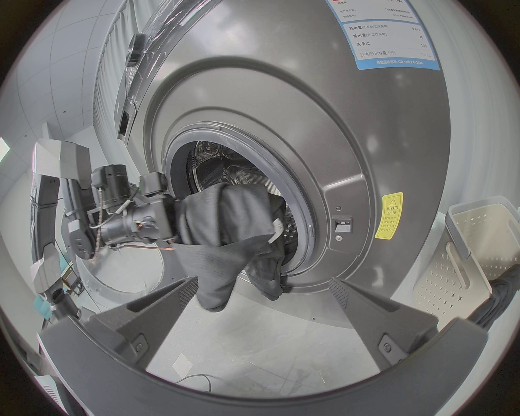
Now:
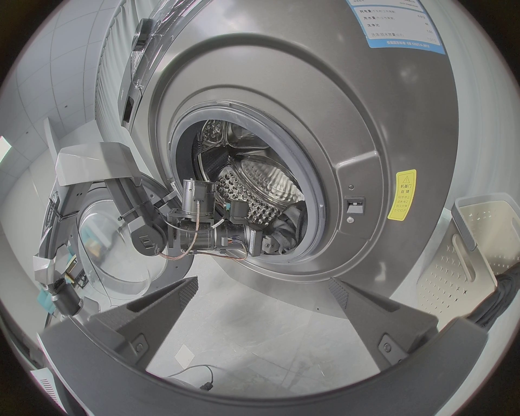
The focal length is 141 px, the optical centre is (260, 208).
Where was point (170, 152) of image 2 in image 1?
[165, 168]
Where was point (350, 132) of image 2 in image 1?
[336, 156]
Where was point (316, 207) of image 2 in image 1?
[305, 226]
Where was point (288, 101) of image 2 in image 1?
[275, 125]
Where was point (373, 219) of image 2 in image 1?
[361, 238]
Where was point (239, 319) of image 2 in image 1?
[236, 330]
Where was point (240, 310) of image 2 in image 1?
[236, 320]
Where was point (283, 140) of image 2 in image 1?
[271, 164]
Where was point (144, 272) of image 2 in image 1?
[141, 283]
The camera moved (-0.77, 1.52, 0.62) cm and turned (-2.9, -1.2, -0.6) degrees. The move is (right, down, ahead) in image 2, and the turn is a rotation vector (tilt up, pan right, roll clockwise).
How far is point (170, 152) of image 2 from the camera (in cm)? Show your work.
Same point in image 1: (165, 168)
Lens distortion: too large to triangulate
Estimated depth: about 23.7 cm
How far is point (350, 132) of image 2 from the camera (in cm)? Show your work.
Same point in image 1: (336, 156)
Lens distortion: too large to triangulate
Estimated depth: about 9.7 cm
